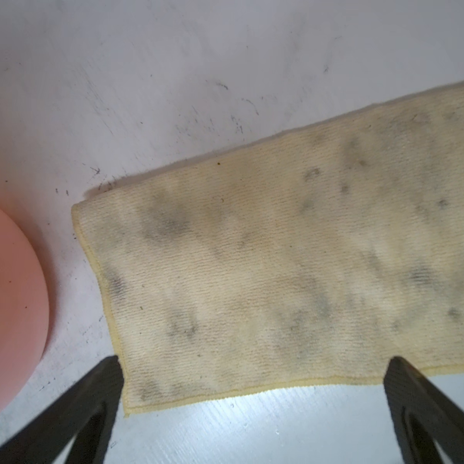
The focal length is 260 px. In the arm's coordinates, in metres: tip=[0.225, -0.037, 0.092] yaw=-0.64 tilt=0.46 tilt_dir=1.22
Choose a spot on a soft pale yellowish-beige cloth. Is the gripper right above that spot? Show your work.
Soft pale yellowish-beige cloth: at (374, 236)
Spot straight below the gripper: (267, 307)
Offset right in the image: about 0.067 m
Offset up in the image: about 0.046 m
Image right, in the arm's axes = (cos(yaw), sin(yaw)) = (cos(-0.64), sin(-0.64)) = (0.802, -0.597)
Image up, in the arm's axes = (-sin(yaw), cos(yaw)) = (0.597, 0.802)
Move = offset right * image right + offset up * image up = 0.067 * (0.802, -0.597) + 0.046 * (0.597, 0.802) = (0.081, -0.003) m
Goal = tip + move = (0.225, -0.037) + (0.081, -0.003) = (0.306, -0.040) m
Distance to move = sqrt(0.081^2 + (-0.003)^2) = 0.081 m
Lined up (within 0.02 m)? 0.081 >= 0.02, so no
